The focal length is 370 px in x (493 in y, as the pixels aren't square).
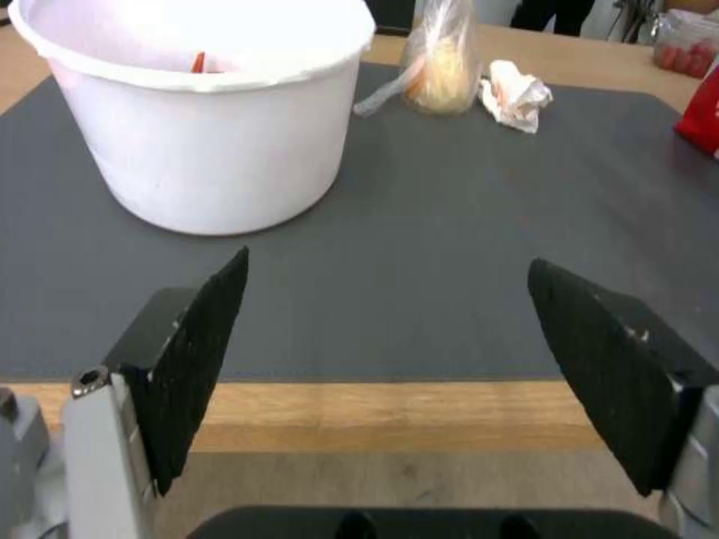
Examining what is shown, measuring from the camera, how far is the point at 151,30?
1.022ft

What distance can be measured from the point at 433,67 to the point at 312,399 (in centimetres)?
31.9

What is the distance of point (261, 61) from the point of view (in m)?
0.365

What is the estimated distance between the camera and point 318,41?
0.343 meters

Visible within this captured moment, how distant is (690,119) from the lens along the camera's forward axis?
17.06 inches

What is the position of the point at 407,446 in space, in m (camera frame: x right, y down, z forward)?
(0.026, 0.069, 0.192)

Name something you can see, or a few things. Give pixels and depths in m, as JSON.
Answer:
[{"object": "bowl", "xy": [210, 111], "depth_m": 0.194}]

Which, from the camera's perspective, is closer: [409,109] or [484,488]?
[409,109]

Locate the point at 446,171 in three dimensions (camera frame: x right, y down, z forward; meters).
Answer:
(0.082, -0.072, 0.339)

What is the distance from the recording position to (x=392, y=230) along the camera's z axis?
0.909ft

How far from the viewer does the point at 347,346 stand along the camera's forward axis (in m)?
0.209

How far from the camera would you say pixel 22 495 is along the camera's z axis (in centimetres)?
6.9

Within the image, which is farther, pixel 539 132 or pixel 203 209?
pixel 539 132

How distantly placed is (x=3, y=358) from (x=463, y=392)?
0.780 feet

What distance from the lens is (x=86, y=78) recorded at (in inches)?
7.36

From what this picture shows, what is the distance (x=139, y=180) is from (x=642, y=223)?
408 mm

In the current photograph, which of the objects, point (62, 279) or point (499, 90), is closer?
point (62, 279)

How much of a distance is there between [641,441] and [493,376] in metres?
0.128
